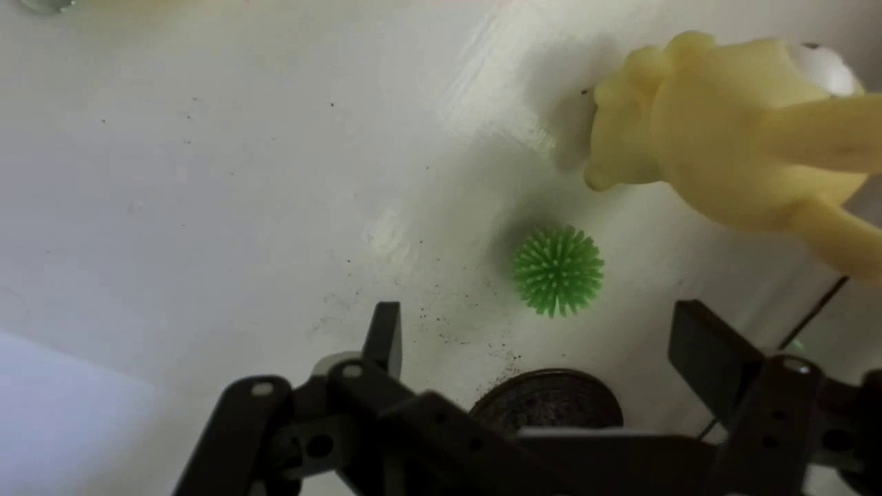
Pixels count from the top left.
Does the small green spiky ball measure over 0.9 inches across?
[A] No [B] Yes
B
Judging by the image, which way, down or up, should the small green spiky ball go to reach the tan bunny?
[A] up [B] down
A
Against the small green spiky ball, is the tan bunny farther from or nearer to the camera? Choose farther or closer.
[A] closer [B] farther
A
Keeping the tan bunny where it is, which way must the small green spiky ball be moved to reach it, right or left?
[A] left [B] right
B
